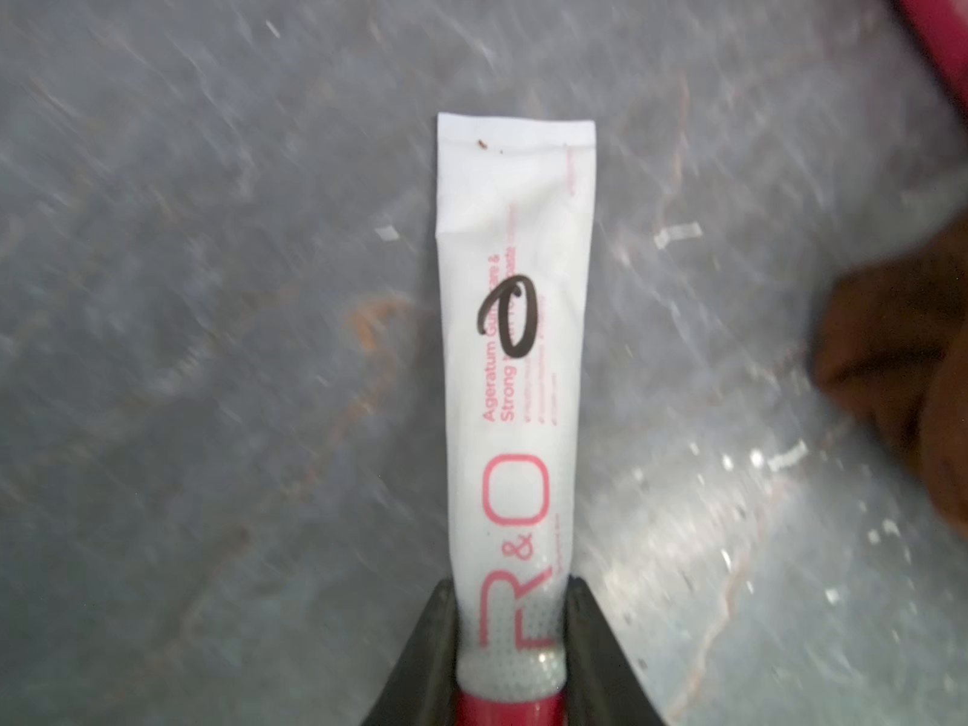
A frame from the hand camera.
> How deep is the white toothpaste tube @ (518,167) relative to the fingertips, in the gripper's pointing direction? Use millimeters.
74 mm
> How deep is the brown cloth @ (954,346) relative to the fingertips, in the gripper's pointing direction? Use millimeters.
38 mm
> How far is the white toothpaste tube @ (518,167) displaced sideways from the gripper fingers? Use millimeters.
3 mm right
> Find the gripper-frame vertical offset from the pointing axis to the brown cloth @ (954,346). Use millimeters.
43 mm up
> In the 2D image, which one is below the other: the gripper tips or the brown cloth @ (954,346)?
the gripper tips
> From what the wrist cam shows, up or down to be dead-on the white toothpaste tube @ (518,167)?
up
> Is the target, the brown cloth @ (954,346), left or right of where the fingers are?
right
